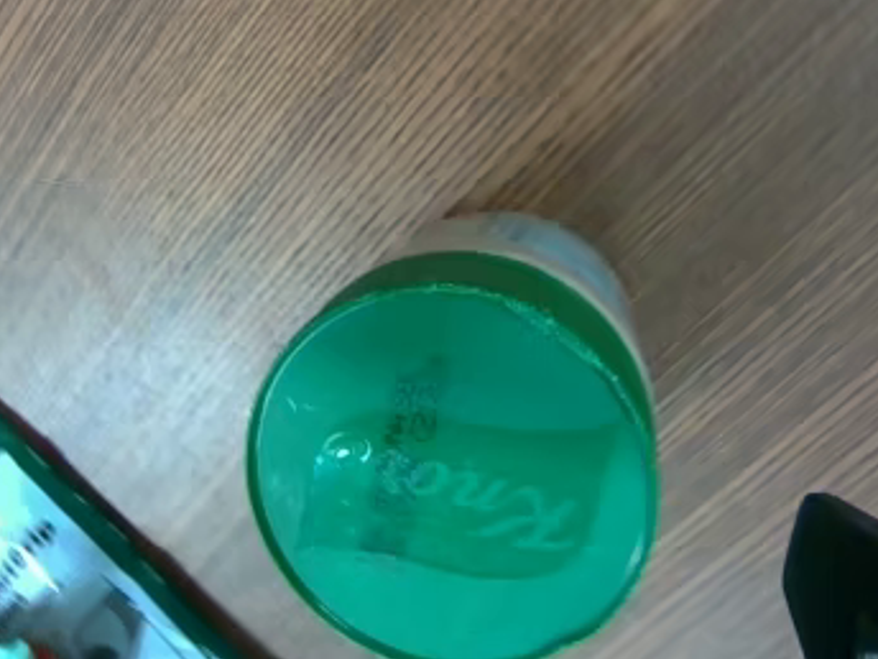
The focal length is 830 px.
Question: If paper is unrolled rightward across the image from beyond both, which of the green-lidded jar or the green packet near [93, 596] vanishes under it second?
A. the green-lidded jar
B. the green packet
Answer: A

Question: If every pixel's y is replaced by the image height minus y, which side of the green-lidded jar does the green packet near [93, 596] land on, right or left?
A. left
B. right
Answer: A

